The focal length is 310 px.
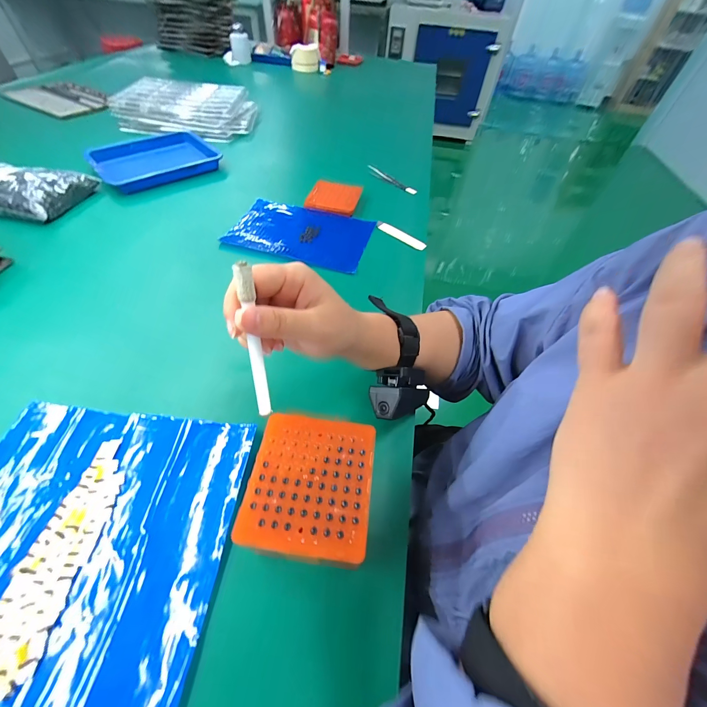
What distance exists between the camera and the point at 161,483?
27.1 cm

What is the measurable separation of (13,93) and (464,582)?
1.321m

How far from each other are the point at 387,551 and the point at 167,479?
0.200m

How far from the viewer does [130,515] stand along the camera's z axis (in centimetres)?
25.5

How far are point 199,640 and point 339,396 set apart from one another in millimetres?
211

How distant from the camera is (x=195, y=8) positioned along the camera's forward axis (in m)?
1.079

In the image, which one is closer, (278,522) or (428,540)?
(278,522)

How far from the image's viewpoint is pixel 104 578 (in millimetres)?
228

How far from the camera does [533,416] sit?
0.227 metres

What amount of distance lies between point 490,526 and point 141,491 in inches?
11.36

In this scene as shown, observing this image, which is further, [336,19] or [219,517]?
[336,19]

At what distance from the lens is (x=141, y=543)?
0.795ft

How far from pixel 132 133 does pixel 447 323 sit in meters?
0.849

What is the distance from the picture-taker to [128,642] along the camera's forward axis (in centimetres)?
21.0

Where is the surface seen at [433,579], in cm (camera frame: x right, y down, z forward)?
(6.6, 18.6, 25.1)

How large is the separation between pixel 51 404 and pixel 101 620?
0.203 meters

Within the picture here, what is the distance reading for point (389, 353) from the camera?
10.75 inches

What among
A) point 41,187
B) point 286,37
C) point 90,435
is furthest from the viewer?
point 286,37

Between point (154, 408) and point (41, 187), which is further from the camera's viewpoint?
point (41, 187)

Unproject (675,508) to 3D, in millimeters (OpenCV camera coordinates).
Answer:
(110, 53, 105)

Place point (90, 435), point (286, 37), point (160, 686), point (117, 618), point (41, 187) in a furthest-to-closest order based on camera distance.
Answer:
point (286, 37), point (41, 187), point (90, 435), point (117, 618), point (160, 686)

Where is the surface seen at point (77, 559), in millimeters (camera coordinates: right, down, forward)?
(-210, 156, 232)

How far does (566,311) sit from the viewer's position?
24.2 centimetres
